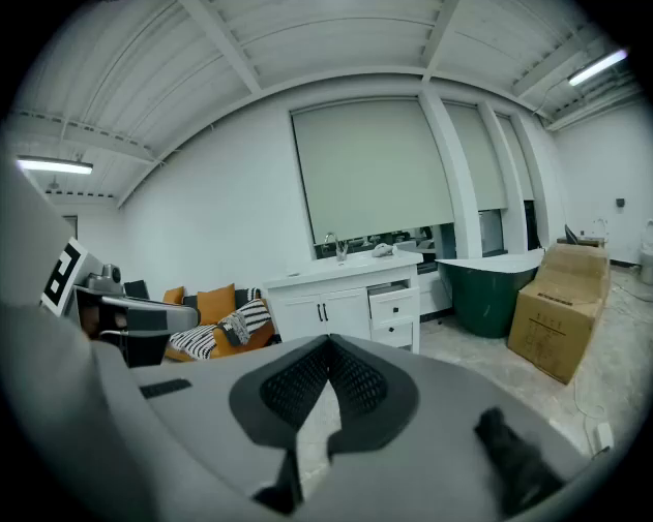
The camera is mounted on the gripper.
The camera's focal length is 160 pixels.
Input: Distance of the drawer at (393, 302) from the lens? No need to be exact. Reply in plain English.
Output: The distance between the lens and the drawer at (393, 302) is 3 feet.
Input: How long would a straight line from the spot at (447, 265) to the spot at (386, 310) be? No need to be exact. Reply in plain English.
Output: The distance separating the spot at (447, 265) and the spot at (386, 310) is roughly 2 feet.
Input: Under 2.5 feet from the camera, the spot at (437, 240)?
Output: no
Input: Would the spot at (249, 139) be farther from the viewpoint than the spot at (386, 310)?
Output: yes
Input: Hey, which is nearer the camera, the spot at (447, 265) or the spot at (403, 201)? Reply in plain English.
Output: Depth-wise, of the spot at (447, 265) and the spot at (403, 201), the nearer is the spot at (447, 265).
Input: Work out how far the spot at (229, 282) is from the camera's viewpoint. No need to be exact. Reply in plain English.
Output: The estimated depth of the spot at (229, 282) from the camera is 5 feet.
